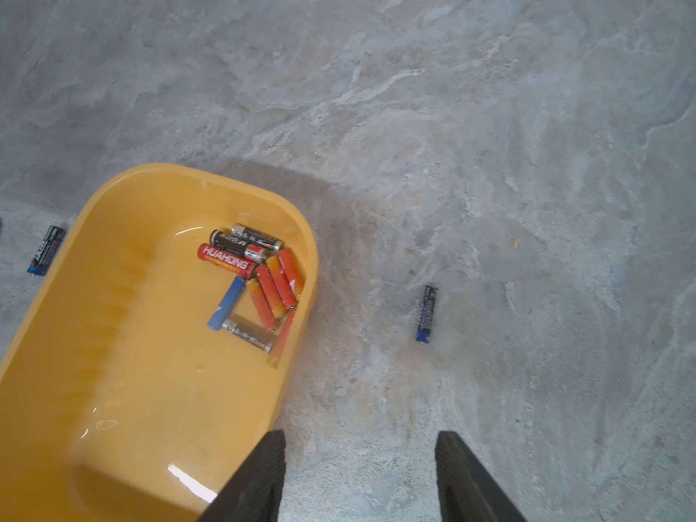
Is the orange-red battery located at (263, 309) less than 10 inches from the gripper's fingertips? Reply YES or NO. YES
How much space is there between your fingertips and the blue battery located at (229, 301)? About 7.2 inches from the blue battery located at (229, 301).
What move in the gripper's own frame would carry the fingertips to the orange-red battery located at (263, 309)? Using the gripper's own axes, the move from the fingertips to the orange-red battery located at (263, 309) is 3.1 inches to the left, 1.6 inches down and 5.4 inches forward.
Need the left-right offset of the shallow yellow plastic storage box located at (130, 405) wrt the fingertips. Probably 7.2 inches to the left.
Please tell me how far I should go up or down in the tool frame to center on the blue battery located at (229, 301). In the end effector's frame, the vertical correction needed to align with the blue battery located at (229, 301) is 1.5 inches down.
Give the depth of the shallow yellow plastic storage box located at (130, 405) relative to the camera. Somewhere near 9.1 inches.
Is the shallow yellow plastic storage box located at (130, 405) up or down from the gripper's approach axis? In the end effector's frame, pointing straight at the shallow yellow plastic storage box located at (130, 405) requires the gripper to move down.
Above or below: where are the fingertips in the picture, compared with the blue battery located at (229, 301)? The fingertips appear below the blue battery located at (229, 301) in the picture.
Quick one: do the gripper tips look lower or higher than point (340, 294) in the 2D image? In the 2D image, the gripper tips appear lower than point (340, 294).
